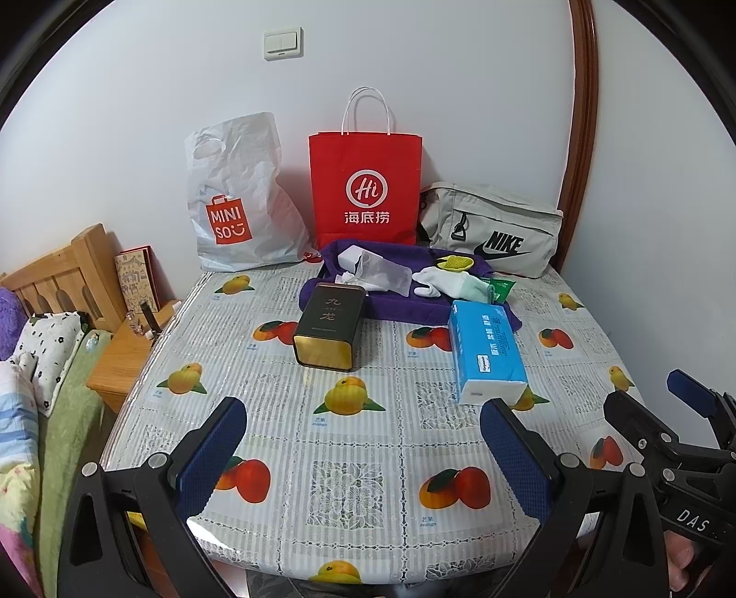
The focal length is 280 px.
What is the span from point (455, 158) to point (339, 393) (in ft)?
2.033

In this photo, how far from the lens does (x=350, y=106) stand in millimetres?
516

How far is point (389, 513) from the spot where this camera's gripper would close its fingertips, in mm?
203

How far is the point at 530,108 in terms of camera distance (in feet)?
1.623

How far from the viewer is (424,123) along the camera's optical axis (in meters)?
0.547

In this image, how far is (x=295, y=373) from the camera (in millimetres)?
385

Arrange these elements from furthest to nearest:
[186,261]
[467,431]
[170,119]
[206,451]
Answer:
[186,261]
[170,119]
[467,431]
[206,451]

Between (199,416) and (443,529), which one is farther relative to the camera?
(199,416)

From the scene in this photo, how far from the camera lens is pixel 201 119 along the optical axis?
484 mm

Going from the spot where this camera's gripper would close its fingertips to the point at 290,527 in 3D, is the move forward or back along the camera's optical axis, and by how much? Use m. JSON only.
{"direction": "forward", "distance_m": 0.095}

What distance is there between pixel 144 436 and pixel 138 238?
69.8cm

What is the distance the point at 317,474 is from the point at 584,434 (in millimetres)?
372

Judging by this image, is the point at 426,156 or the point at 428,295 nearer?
the point at 428,295

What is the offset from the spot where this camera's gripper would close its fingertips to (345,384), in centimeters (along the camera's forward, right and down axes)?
(24.3, -2.4, 5.3)

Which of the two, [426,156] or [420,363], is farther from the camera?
[426,156]

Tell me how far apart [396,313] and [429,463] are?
9.78 inches

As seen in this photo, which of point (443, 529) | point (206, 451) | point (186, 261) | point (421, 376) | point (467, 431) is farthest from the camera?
point (186, 261)

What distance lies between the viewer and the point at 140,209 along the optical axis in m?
0.602

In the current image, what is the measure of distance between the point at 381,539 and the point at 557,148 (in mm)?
962

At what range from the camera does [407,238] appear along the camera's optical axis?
62.3 centimetres

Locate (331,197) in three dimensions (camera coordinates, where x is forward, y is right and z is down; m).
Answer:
(0.555, -0.066, -0.257)

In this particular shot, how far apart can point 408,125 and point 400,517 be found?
0.740 metres

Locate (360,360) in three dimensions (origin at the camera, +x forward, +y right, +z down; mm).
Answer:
(407, -4, 60)

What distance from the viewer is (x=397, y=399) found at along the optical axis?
357mm

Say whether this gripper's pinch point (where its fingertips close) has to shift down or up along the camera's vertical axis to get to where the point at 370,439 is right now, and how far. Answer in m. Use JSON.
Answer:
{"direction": "down", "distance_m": 0.106}

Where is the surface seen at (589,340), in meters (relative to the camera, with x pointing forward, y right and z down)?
(0.439, 0.461, 0.043)

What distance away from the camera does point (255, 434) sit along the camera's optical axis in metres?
0.307
